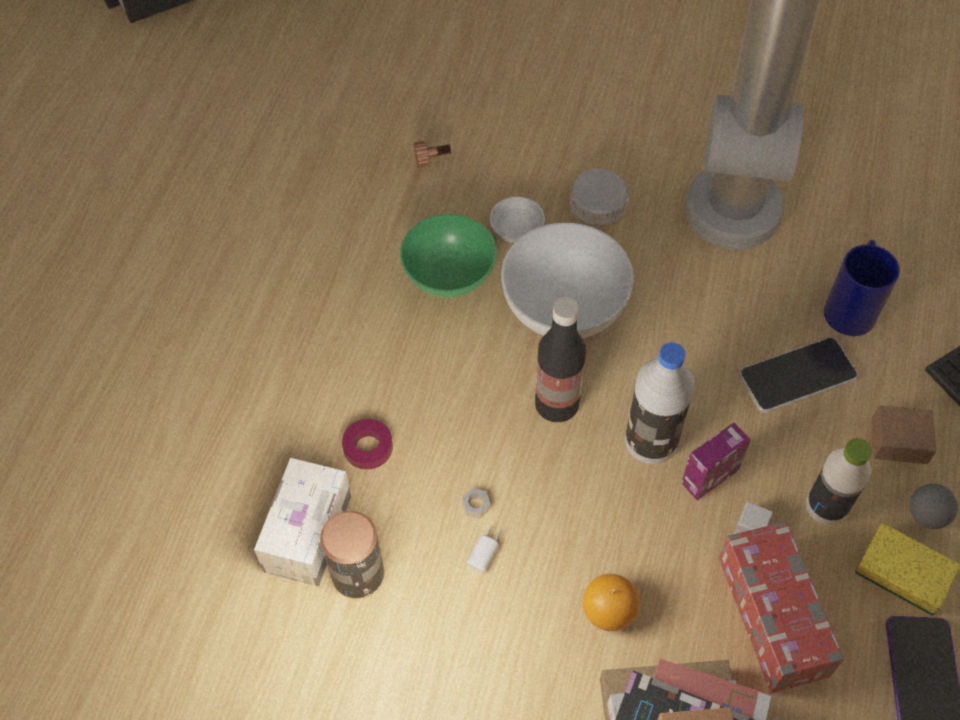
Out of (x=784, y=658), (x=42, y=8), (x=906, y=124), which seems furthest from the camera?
(x=42, y=8)

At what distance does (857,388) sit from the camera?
5.405 feet

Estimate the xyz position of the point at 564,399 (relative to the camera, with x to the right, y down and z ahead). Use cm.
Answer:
(10.9, 5.1, 157.1)

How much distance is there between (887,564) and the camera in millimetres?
1486

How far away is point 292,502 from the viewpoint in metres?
1.484

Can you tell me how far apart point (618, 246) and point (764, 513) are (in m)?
0.416

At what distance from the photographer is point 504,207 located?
179.4 centimetres

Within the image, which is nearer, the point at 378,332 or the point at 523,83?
the point at 378,332

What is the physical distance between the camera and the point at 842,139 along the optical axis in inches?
73.86

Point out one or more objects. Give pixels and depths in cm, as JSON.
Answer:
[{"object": "ball", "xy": [933, 506], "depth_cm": 149.9}, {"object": "bottle", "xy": [659, 406], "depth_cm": 146.2}]

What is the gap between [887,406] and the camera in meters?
1.589

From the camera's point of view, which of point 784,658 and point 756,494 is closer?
point 784,658

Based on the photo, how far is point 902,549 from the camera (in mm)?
1496

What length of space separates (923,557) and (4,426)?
3.916 feet

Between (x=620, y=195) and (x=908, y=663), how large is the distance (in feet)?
2.459

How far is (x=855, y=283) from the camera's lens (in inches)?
62.96

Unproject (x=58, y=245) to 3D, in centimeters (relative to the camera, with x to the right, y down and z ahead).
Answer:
(-61.6, -16.7, 178.3)

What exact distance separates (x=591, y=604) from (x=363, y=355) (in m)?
0.480
